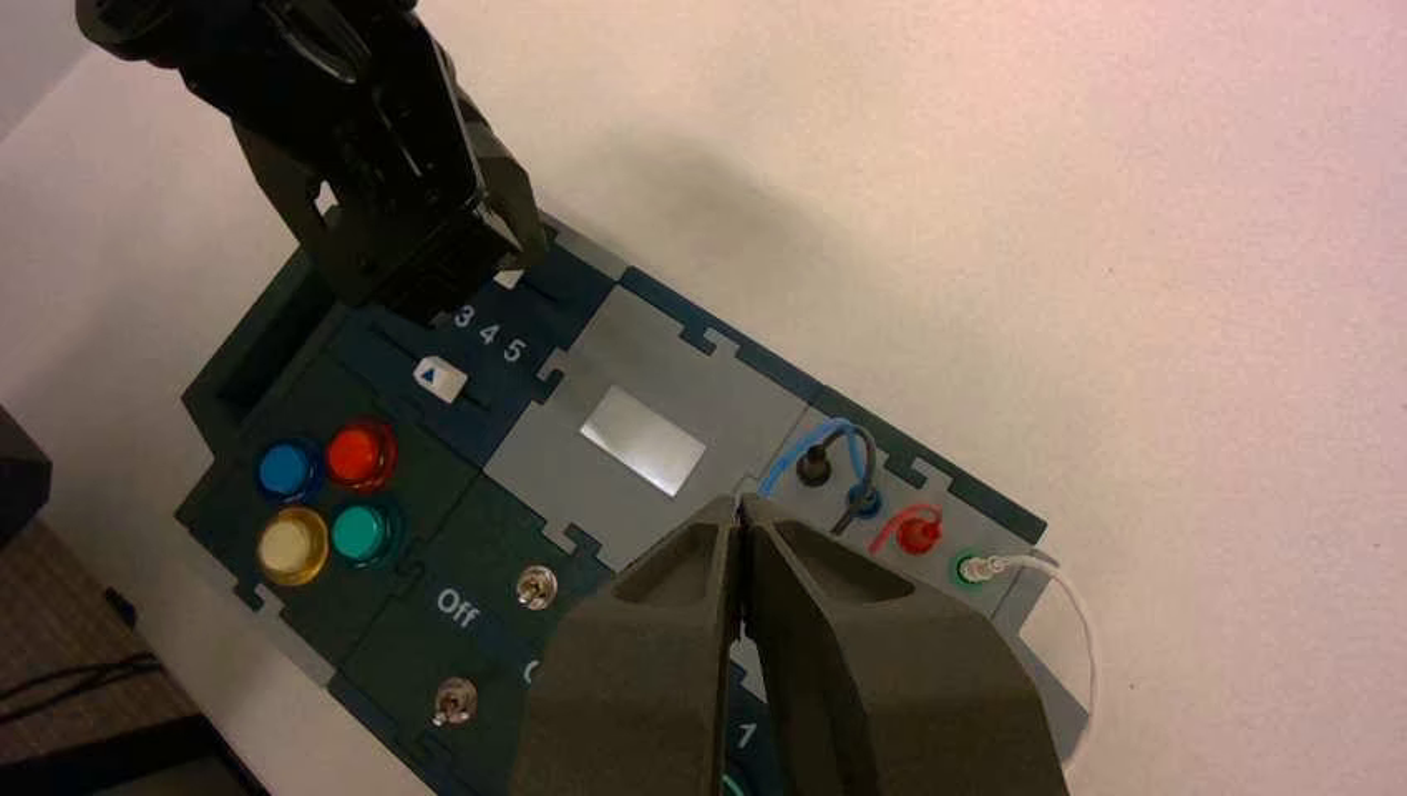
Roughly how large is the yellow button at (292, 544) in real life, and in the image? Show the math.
Actual size ≈ 3.2 cm
Edges: (292, 506), (292, 584)
Size in pixels = 584 - 506 = 78 px
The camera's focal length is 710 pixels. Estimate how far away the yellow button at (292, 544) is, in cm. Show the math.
Depth = focal length × actual size / size in pixels = 710 × 3.2 / 78 = 29.1 cm
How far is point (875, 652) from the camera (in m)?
0.075
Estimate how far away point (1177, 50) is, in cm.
38.6
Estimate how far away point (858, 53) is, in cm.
41.4
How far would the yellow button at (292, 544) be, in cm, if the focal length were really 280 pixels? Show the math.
Depth = focal length × actual size / size in pixels = 280 × 3.2 / 78 = 11.5 cm
